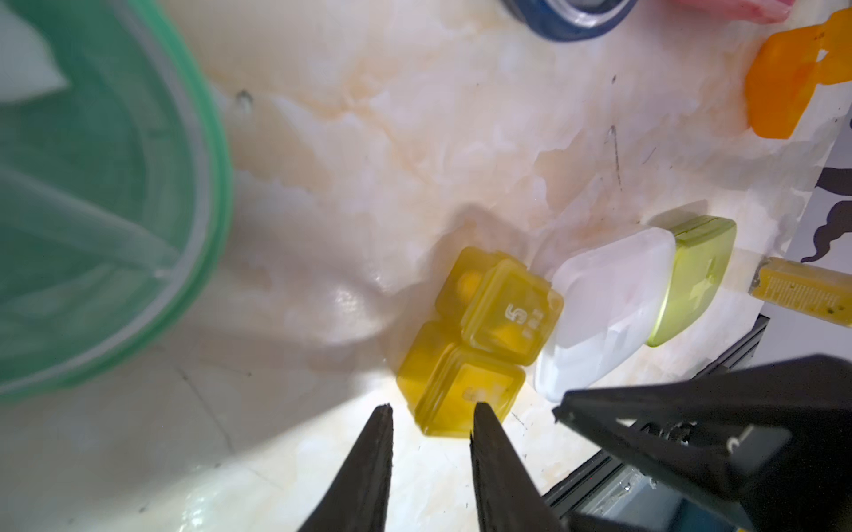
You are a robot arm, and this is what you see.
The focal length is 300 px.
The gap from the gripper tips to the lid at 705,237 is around two hundred six millimetres.
